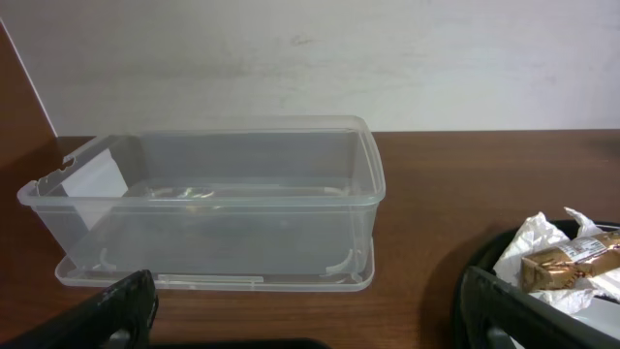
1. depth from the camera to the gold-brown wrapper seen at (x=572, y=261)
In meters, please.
0.272
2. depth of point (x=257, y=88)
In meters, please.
0.581
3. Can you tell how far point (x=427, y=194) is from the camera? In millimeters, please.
433
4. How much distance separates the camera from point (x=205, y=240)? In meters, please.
0.299
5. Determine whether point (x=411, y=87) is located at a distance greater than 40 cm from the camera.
yes
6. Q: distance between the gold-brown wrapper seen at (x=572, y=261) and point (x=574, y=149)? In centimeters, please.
36.7
